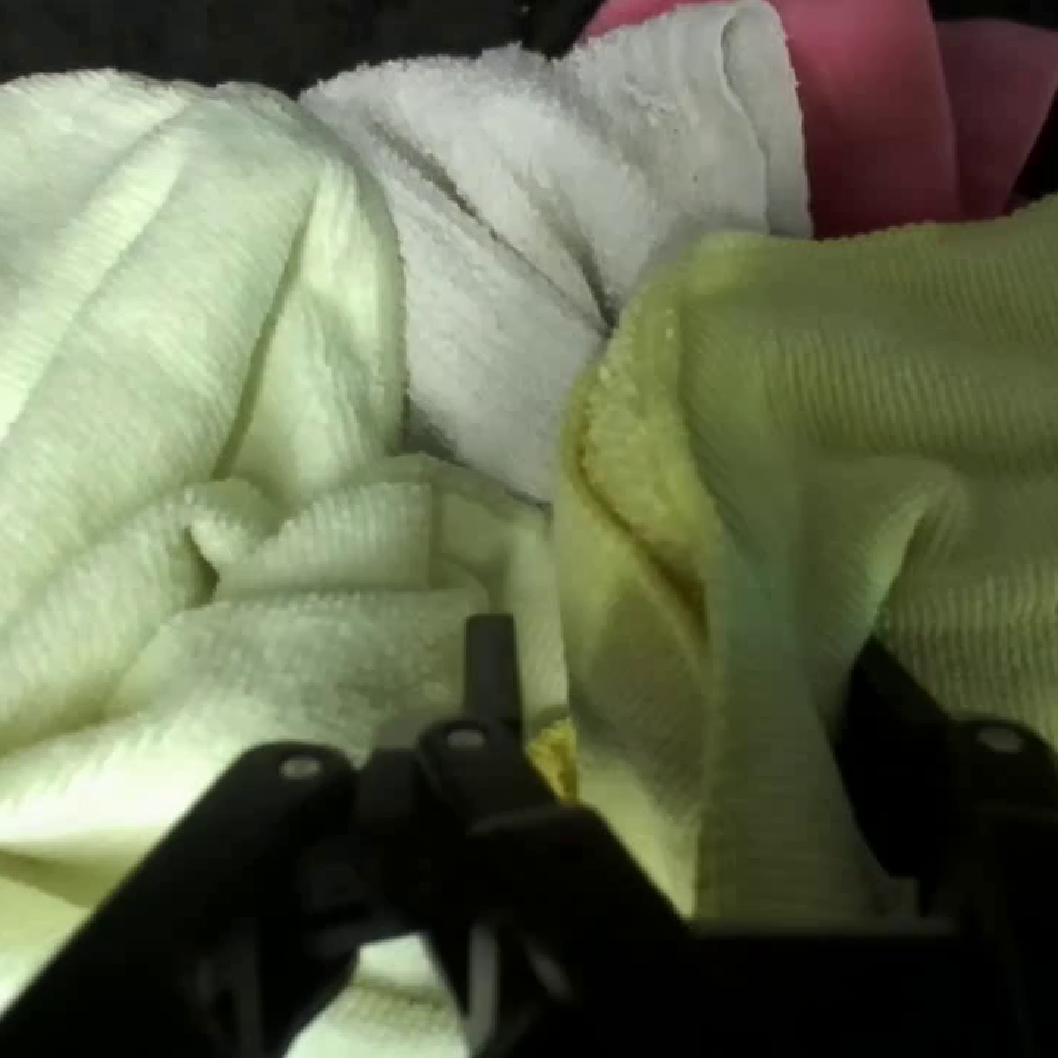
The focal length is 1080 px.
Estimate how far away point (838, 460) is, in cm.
15.2
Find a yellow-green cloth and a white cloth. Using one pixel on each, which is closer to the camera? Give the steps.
Yellow-green cloth: pixel (977, 438), depth ≈ 15.3 cm
White cloth: pixel (560, 166), depth ≈ 19.0 cm
Compare the depths: 15.3 < 19.0
Answer: yellow-green cloth
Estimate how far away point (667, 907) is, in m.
0.090
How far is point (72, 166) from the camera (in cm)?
22.8
